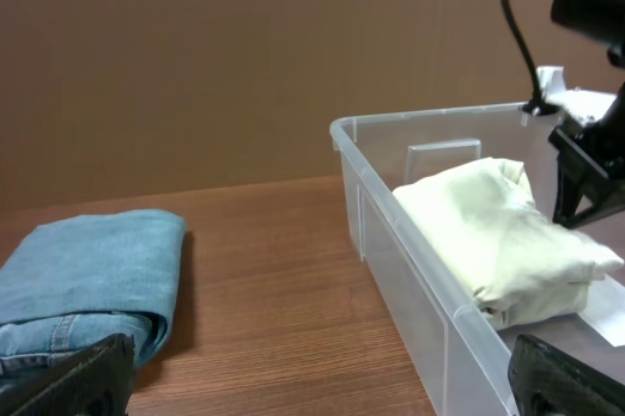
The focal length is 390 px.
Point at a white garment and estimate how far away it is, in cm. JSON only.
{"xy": [525, 263], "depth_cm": 29.0}
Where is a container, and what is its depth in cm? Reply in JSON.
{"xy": [398, 147], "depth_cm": 44.7}
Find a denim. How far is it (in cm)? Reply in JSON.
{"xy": [83, 286], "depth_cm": 33.2}
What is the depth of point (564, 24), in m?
0.284
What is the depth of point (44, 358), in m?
0.273
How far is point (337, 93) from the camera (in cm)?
56.9
